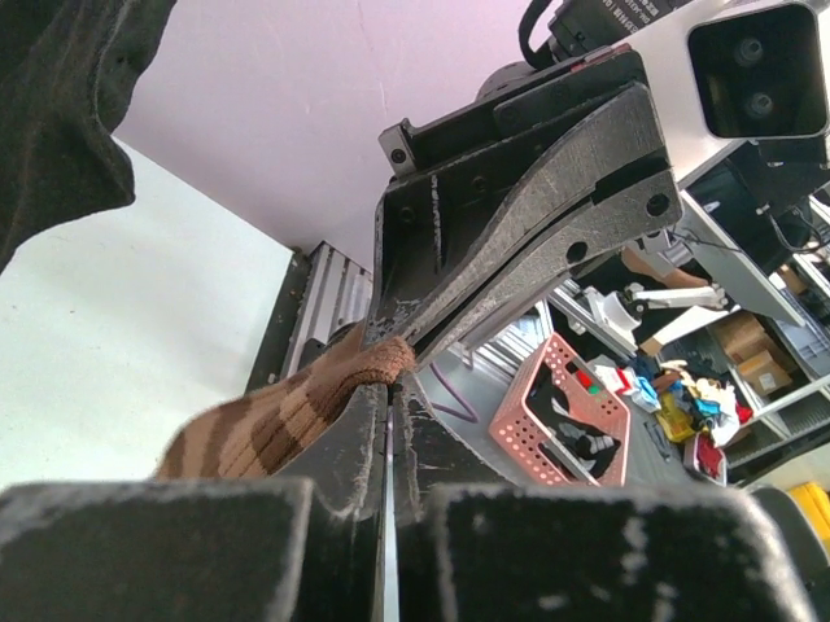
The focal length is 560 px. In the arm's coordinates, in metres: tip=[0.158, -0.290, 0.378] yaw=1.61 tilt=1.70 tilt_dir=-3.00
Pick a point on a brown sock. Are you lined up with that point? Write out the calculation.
Brown sock: at (300, 411)
Going straight down, the gripper lands: below the image
Offset right in the image: about -0.015 m
Offset up in the image: about -0.005 m (measured parallel to the ground, though from here the point appears above the landing spot)
Image right, in the arm's axes = (cos(yaw), sin(yaw)) = (cos(1.61), sin(1.61)) = (-0.039, 0.999)
Image up, in the arm's axes = (-sin(yaw), cos(yaw)) = (-0.999, -0.039)
Move = offset right * image right + offset up * image up = -0.015 * (-0.039, 0.999) + (-0.005) * (-0.999, -0.039) = (0.006, -0.015) m
Target = tip + move = (0.158, -0.290) + (0.006, -0.015) = (0.164, -0.305) m
Length of the move = sqrt(0.006^2 + (-0.015)^2) = 0.016 m
Lined up (within 0.02 m)? 0.016 < 0.02, so yes
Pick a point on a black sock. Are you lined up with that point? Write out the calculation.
Black sock: at (29, 165)
Going straight down, the gripper lands: below the image
Offset right in the image: about -0.129 m
Offset up in the image: about 0.133 m
Image right, in the arm's axes = (cos(yaw), sin(yaw)) = (cos(1.61), sin(1.61)) = (-0.039, 0.999)
Image up, in the arm's axes = (-sin(yaw), cos(yaw)) = (-0.999, -0.039)
Move = offset right * image right + offset up * image up = -0.129 * (-0.039, 0.999) + 0.133 * (-0.999, -0.039) = (-0.128, -0.134) m
Target = tip + move = (0.158, -0.290) + (-0.128, -0.134) = (0.030, -0.424) m
Length of the move = sqrt((-0.128)^2 + (-0.134)^2) = 0.185 m
Lined up (within 0.02 m)? 0.185 >= 0.02, so no
